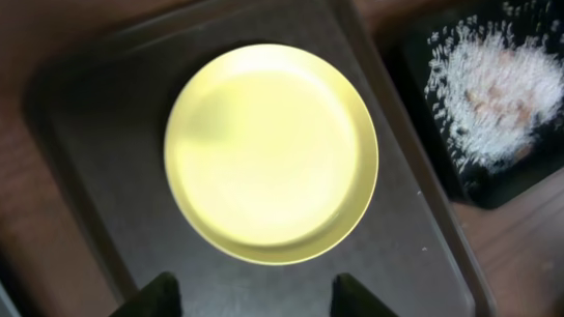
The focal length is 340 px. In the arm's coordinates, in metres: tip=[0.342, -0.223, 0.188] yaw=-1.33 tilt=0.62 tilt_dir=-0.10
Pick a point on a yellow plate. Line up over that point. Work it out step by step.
Yellow plate: pixel (271, 149)
Where the gripper would land: (196, 239)
Gap right in the picture ≈ 0.064 m
Gap up in the picture ≈ 0.079 m
Picture right, in the arm's axes = (cos(yaw), sin(yaw)) = (cos(-1.33), sin(-1.33)) = (0.238, -0.971)
Picture up, in the arm's axes = (-sin(yaw), cos(yaw)) = (0.971, 0.238)
Move = gap right × picture right + gap up × picture up = 0.064 × (0.238, -0.971) + 0.079 × (0.971, 0.238) = (0.092, -0.043) m
New position = tip + move = (0.342, -0.223) + (0.092, -0.043) = (0.434, -0.266) m
Distance to move = √(0.092² + (-0.043)²) = 0.102 m
Lined up before moving (within 0.02 m)? 0.102 ≥ 0.02, so no
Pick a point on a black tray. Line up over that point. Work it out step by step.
Black tray: pixel (100, 97)
Where the gripper would land: (196, 239)
Gap right in the picture ≈ -0.083 m
Gap up in the picture ≈ 0.114 m
Picture right, in the arm's axes = (cos(yaw), sin(yaw)) = (cos(-1.33), sin(-1.33)) = (0.238, -0.971)
Picture up, in the arm's axes = (-sin(yaw), cos(yaw)) = (0.971, 0.238)
Move = gap right × picture right + gap up × picture up = -0.083 × (0.238, -0.971) + 0.114 × (0.971, 0.238) = (0.091, 0.108) m
New position = tip + move = (0.342, -0.223) + (0.091, 0.108) = (0.433, -0.115) m
Distance to move = √(0.091² + 0.108²) = 0.141 m
Lined up before moving (within 0.02 m)? 0.141 ≥ 0.02, so no
